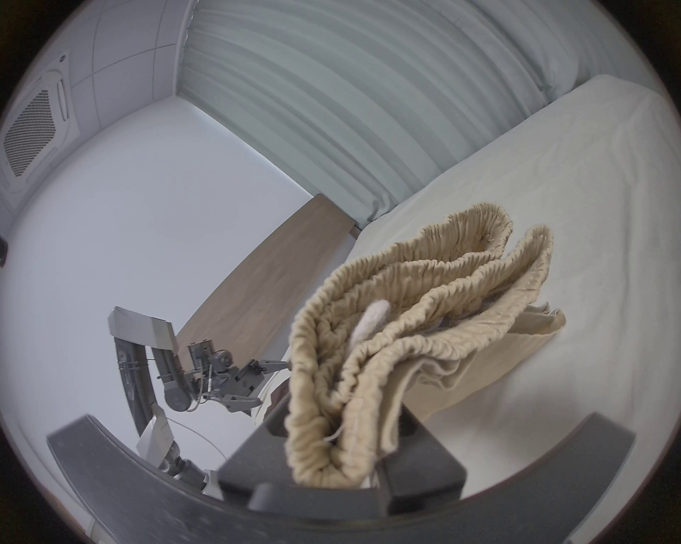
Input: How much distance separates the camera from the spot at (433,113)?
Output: Looks like 70.0 centimetres.
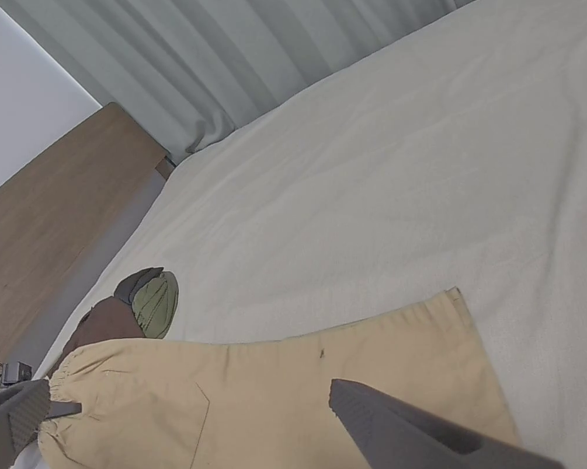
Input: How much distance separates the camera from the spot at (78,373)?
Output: Looks like 29.9 centimetres.
